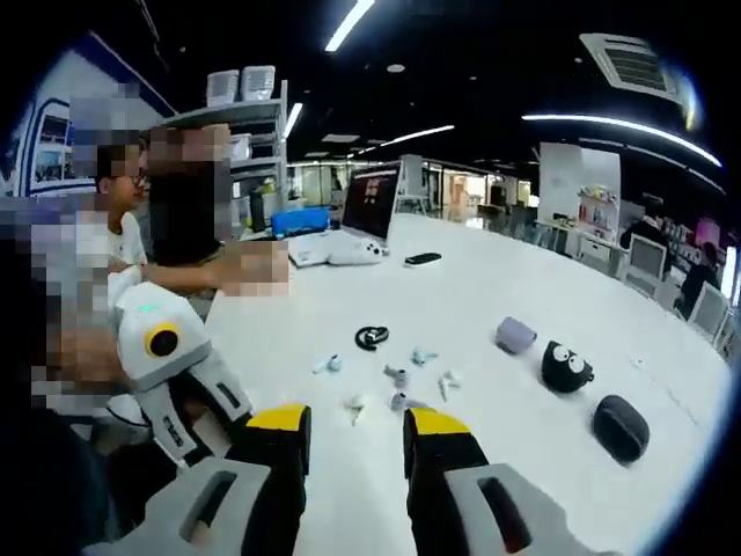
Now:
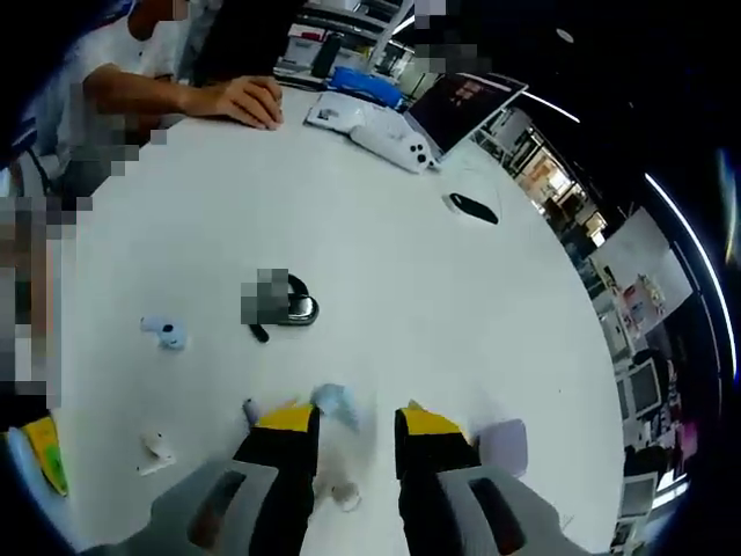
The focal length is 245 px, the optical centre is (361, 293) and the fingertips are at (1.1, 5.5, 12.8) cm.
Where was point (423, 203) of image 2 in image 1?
[395, 274]
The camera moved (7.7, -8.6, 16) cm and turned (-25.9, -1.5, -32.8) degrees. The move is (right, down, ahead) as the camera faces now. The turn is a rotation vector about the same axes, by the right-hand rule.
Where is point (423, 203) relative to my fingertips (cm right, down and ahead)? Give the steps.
Same point in image 1: (395, 274)
Lens distortion: too large to triangulate
Estimated depth: about 30.2 cm
Right of the camera: about 8.1 cm
Down from the camera: about -11.9 cm
From the fingertips = (right, down, depth) - fingertips = (8.1, -11.9, 30.2) - (1.1, 5.5, 12.8) = (7.0, -17.4, 17.4) cm
Is that point where the fingertips would close? no
